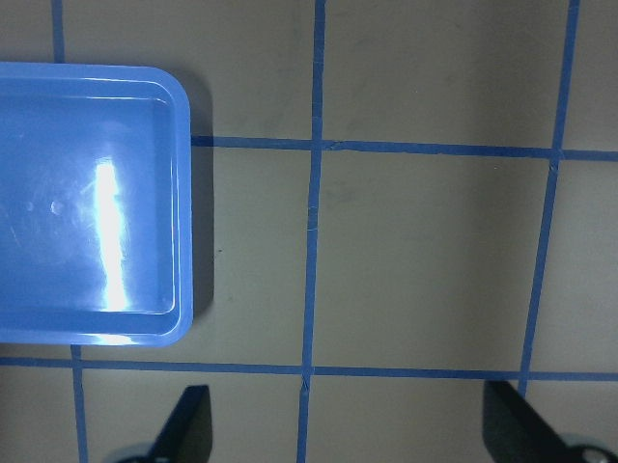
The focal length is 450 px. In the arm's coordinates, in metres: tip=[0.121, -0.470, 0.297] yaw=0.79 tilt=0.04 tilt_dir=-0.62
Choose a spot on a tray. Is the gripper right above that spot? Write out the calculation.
Tray: at (95, 137)
Spot straight below the gripper: (322, 250)
Offset right in the image ≈ -0.219 m
Offset up in the image ≈ 0.116 m
Image right, in the arm's axes = (cos(yaw), sin(yaw)) = (cos(0.79), sin(0.79)) = (0.704, 0.710)
Image up, in the arm's axes = (-sin(yaw), cos(yaw)) = (-0.710, 0.704)
Move = offset right × image right + offset up × image up = -0.219 × (0.704, 0.710) + 0.116 × (-0.710, 0.704) = (-0.237, -0.074) m
Goal = tip + move = (0.121, -0.470) + (-0.237, -0.074) = (-0.116, -0.544) m
Distance to move = √((-0.237)² + (-0.074)²) = 0.248 m
Lined up (within 0.02 m)? 0.248 ≥ 0.02, so no
